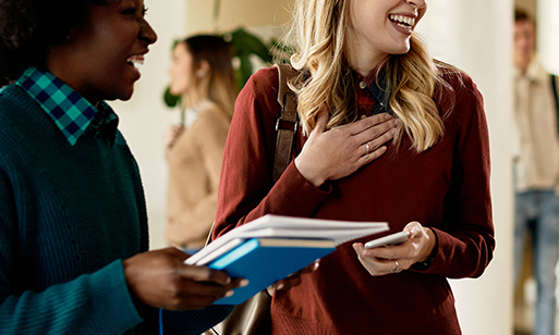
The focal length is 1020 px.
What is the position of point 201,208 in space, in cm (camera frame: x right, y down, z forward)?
(-31, 16, 403)

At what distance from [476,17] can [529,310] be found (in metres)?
4.84

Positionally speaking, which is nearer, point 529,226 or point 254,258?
point 254,258

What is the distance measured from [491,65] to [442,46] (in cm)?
21

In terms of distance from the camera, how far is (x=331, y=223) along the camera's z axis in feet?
4.38

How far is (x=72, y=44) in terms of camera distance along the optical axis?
1.49 metres

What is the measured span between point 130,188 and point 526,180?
4703mm

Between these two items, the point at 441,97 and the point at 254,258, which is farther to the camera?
the point at 441,97

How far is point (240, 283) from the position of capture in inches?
54.3

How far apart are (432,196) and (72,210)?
30.7 inches

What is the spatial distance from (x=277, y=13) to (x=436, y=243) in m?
10.9

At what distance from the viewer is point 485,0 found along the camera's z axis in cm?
400

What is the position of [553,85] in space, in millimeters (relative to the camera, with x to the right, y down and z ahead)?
(1649, -496, 6104)

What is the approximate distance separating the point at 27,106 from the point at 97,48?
134mm

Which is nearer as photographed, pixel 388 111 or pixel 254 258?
pixel 254 258

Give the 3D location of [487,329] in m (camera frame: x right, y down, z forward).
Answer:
(0.83, 0.65, 4.06)

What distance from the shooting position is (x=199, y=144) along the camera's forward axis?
4.10 m

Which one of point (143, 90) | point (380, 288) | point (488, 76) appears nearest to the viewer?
point (380, 288)

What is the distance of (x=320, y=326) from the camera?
1.89 meters

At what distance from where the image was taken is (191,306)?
1.35m

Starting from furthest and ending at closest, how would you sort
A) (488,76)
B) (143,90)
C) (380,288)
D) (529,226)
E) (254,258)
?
(143,90) > (529,226) > (488,76) > (380,288) > (254,258)

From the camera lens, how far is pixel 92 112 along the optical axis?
4.85 feet

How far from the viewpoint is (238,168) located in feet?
6.46
